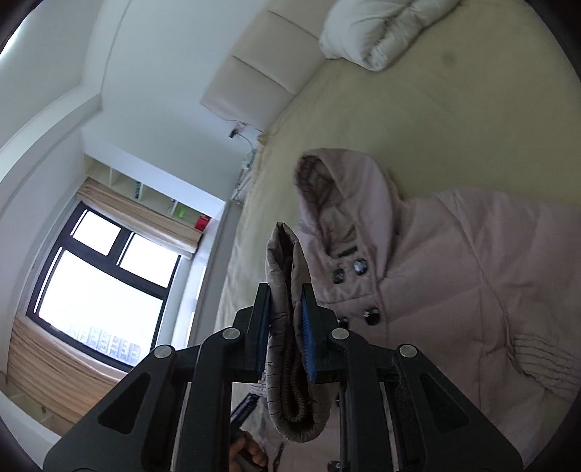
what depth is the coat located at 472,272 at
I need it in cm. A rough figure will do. About 18 cm from the camera.
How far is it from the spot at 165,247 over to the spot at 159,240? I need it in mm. About 111 mm apart.
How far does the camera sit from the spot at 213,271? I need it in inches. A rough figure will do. I'd estimate 63 in.
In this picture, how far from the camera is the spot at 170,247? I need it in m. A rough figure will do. 2.26 m from the camera.
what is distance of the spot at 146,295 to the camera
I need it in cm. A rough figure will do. 199 cm.
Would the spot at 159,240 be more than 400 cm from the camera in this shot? No.
